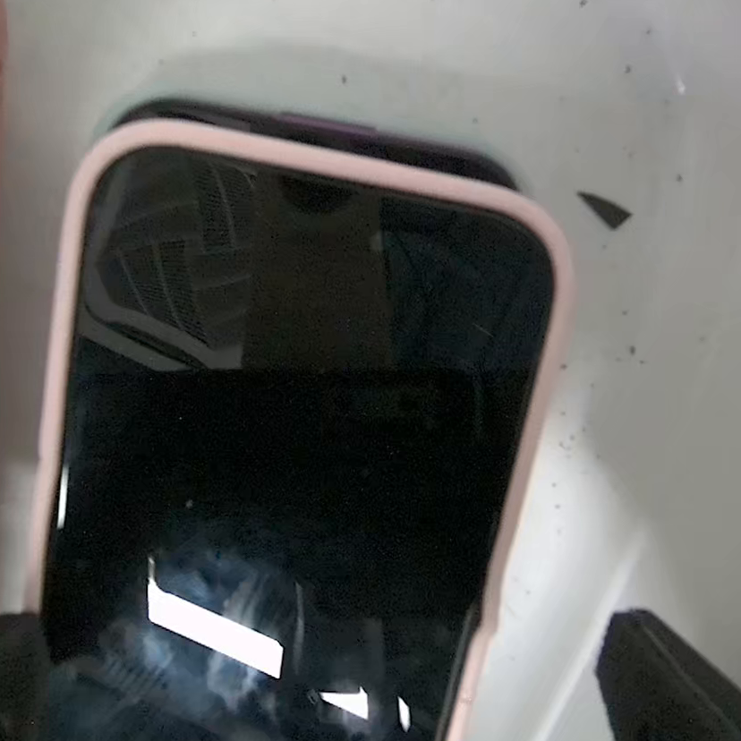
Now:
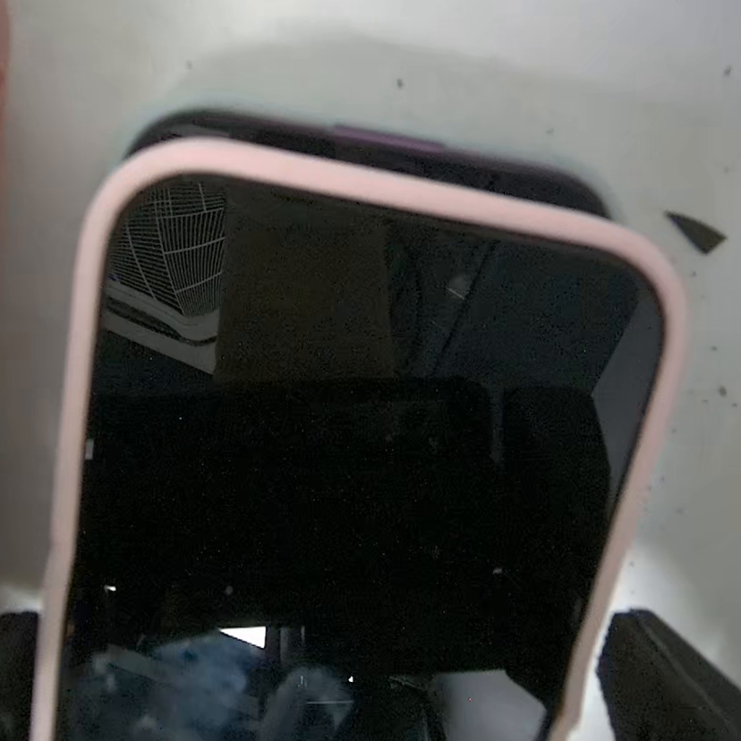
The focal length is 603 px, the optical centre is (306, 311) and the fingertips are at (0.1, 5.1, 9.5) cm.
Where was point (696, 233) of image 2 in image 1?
[605, 210]
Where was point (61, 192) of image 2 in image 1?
[49, 172]
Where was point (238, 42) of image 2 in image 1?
[203, 43]
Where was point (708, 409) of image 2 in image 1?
[620, 366]
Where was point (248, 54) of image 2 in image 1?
[212, 53]
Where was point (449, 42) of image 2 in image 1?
[386, 44]
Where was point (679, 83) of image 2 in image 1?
[585, 79]
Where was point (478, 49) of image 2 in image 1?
[411, 50]
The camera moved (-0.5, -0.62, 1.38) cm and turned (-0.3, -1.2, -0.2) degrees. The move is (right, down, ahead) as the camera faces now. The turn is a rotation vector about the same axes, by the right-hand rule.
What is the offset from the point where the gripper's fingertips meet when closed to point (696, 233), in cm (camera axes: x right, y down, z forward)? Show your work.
Match in image 1: (605, 210)
Lens distortion: small
With the camera's turn undone = (605, 210) rotated by (0.3, 1.2, 0.2) degrees = (622, 207)
Shift in x = 622 - 696 = -74 px
Pixels from centre = 622 - 306 = 316 px
Depth = (focal length · move right - pixels from centre · move ahead) / shift = (603 · (-0.5) - 316 · 1.38) / (-74) = (-301.5 - 436.08) / (-74) = -737.58 / (-74) = 10.0 cm
Right of the camera = (x - centre x) · depth / focal length = (696 - 306) · 10.0 / 603 = 6.5 cm
Down from the camera = (y - centre y) · depth / focal length = (233 - 311) · 10.0 / 603 = -1.3 cm
From the fingertips = (right, down, depth) - fingertips = (6.5, -1.3, 10.0) - (0.1, 5.1, 9.5) = (6.4, -6.4, 0.5) cm
Between the fingers? no
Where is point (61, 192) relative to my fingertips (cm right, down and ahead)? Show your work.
Match in image 1: (49, 172)
Lens distortion: small, but non-square pixels can throw off triangulation
Depth ≈ 9.0 cm
Right of the camera ≈ -3.7 cm
Down from the camera ≈ -1.6 cm
From the fingertips = (right, down, depth) - fingertips = (-3.7, -1.6, 9.0) - (0.1, 5.1, 9.5) = (-3.8, -6.7, -0.5) cm
Between the fingers? no
